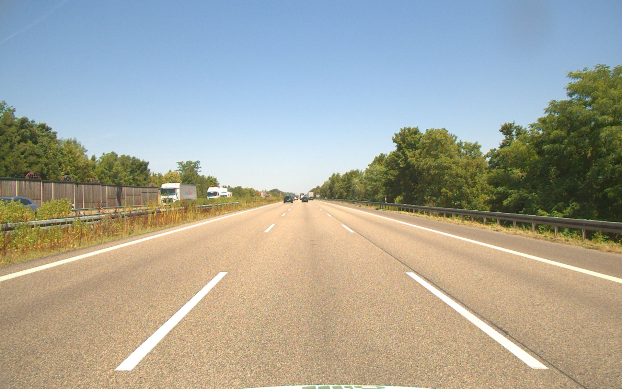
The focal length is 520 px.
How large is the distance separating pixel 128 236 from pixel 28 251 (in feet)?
17.9

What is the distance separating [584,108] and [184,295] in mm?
26196

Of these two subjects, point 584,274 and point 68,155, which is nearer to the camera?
point 584,274

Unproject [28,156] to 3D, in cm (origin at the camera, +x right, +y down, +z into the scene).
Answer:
(-3118, -357, 5677)

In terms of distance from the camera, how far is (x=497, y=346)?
17.8 ft

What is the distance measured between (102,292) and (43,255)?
6213mm

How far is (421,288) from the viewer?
883 centimetres

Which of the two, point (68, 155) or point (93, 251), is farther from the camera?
point (68, 155)

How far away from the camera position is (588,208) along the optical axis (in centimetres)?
2758

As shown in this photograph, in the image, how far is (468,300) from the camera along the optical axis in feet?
25.4

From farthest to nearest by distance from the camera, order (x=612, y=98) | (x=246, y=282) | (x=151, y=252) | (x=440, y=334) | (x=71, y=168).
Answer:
(x=71, y=168), (x=612, y=98), (x=151, y=252), (x=246, y=282), (x=440, y=334)

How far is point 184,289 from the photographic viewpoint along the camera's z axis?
856cm

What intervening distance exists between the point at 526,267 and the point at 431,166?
4015cm

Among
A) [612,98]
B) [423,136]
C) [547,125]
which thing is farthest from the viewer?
[423,136]

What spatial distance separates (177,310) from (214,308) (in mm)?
499

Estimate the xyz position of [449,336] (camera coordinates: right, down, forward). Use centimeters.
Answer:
(147, 153, 575)

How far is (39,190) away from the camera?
54.9 m

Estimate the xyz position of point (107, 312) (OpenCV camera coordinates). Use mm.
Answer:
(-2711, 1503, 6783)

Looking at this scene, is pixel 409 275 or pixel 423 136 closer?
pixel 409 275

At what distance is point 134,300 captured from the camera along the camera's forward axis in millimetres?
7790

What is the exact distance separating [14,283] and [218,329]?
533 centimetres

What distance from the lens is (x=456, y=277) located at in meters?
10.1

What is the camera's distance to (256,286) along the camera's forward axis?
28.9 ft
